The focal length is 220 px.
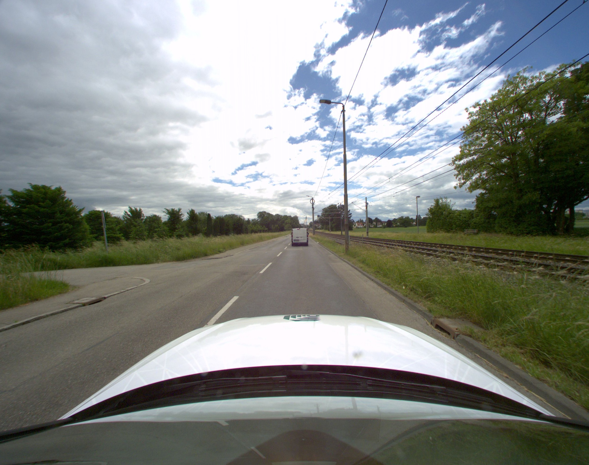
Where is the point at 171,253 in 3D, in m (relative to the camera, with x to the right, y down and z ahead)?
(-8.23, 1.42, 14.28)

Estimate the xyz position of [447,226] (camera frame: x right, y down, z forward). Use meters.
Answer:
(21.77, -0.72, 32.30)

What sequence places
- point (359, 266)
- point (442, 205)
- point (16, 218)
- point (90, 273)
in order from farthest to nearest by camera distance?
point (442, 205) > point (16, 218) > point (90, 273) > point (359, 266)

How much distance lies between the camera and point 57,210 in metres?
13.4

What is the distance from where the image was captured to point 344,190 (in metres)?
13.1

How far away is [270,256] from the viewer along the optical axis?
47.4 ft

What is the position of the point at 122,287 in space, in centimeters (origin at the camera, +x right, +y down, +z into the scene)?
(-581, 182, 727)

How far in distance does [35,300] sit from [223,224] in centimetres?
3544

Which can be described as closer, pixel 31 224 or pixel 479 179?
pixel 31 224

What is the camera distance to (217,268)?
403 inches

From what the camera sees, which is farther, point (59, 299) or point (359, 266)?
point (359, 266)

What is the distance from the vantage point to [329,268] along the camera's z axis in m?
9.13

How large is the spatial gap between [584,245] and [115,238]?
31.4 meters

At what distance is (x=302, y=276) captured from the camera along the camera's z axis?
7.57 metres

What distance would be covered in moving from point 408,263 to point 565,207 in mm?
26401

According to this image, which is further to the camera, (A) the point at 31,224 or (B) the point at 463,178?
(B) the point at 463,178

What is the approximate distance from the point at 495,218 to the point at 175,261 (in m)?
33.3

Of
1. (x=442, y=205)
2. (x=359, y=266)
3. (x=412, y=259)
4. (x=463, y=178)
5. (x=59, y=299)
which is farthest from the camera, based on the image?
(x=442, y=205)

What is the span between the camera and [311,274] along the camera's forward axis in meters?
7.99

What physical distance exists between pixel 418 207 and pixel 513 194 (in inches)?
464

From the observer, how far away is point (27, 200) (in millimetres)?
12681

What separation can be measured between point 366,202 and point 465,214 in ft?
62.6

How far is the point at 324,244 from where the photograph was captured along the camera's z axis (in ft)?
77.6
